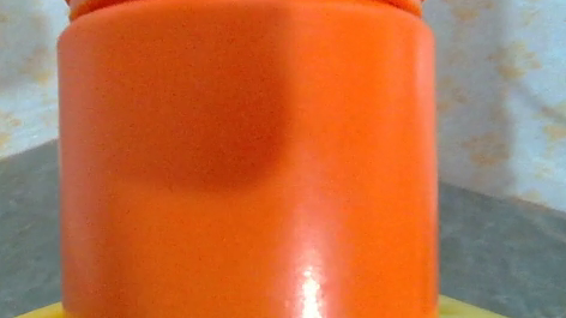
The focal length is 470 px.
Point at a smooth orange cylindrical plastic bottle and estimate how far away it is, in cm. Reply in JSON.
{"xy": [250, 240], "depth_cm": 4.8}
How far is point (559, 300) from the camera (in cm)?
41.7
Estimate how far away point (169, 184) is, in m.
0.048
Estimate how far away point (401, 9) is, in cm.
5.6
